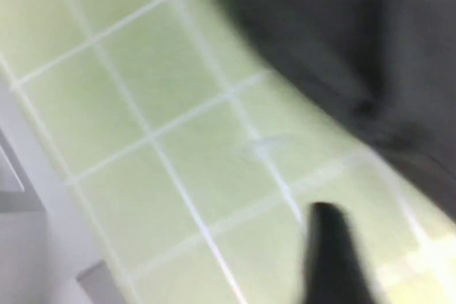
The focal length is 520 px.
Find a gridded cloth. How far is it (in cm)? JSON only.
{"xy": [197, 154], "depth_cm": 22.7}
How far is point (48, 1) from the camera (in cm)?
23.0
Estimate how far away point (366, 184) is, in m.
0.219
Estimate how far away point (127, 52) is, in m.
0.228
